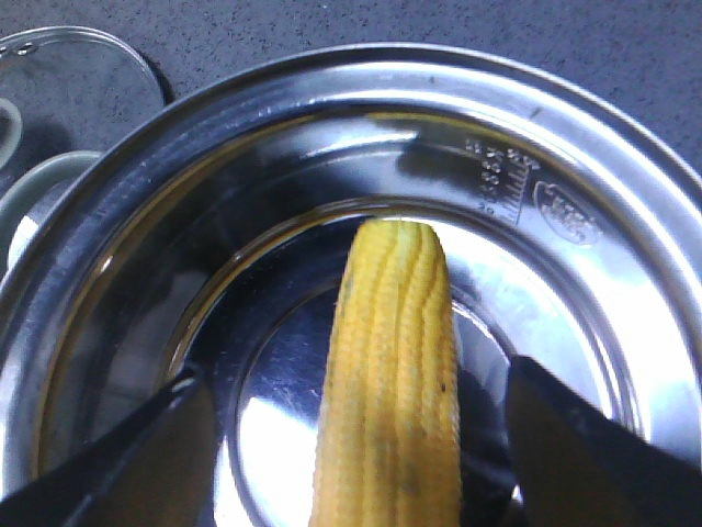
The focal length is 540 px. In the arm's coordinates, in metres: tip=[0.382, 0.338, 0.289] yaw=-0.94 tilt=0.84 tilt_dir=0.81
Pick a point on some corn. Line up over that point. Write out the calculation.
Corn: pixel (389, 384)
Going straight down, the gripper lands at: (393, 433)
Offset right in the image: about 0.000 m
Offset up in the image: about 0.015 m
Image right, in the arm's axes = (cos(yaw), sin(yaw)) = (cos(-0.94), sin(-0.94)) = (0.590, -0.808)
Image up, in the arm's axes = (-sin(yaw), cos(yaw)) = (0.808, 0.590)
Move = offset right * image right + offset up * image up = 0.000 * (0.590, -0.808) + 0.015 * (0.808, 0.590) = (0.012, 0.009) m
New position = tip + move = (0.382, 0.338) + (0.012, 0.009) = (0.394, 0.347) m
Distance to move = sqrt(0.012^2 + 0.009^2) = 0.015 m
Lined up before the move (within 0.02 m)? 0.015 < 0.02, so yes
